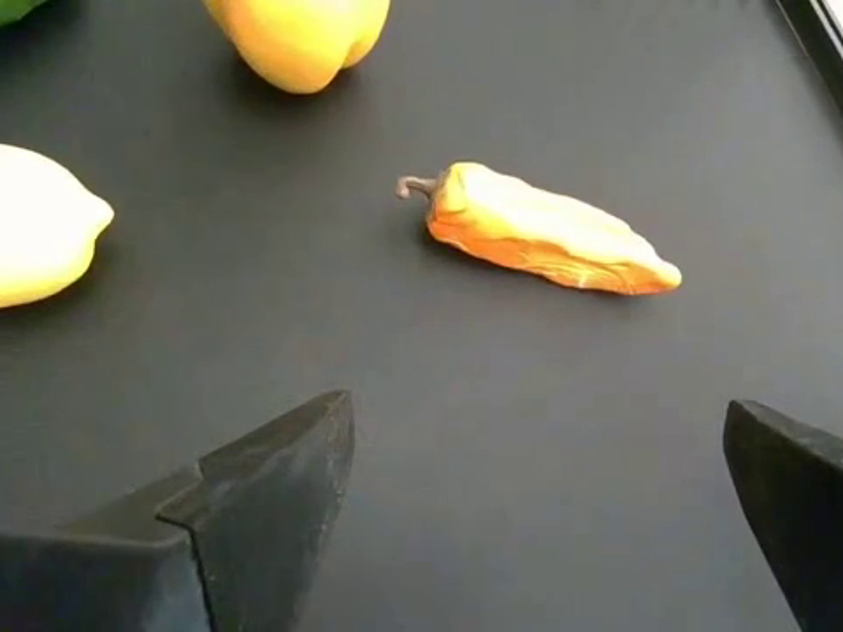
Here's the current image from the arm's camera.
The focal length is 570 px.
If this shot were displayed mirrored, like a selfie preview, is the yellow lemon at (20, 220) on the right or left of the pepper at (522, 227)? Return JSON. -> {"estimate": "right"}
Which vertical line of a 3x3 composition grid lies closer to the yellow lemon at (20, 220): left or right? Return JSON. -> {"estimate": "left"}
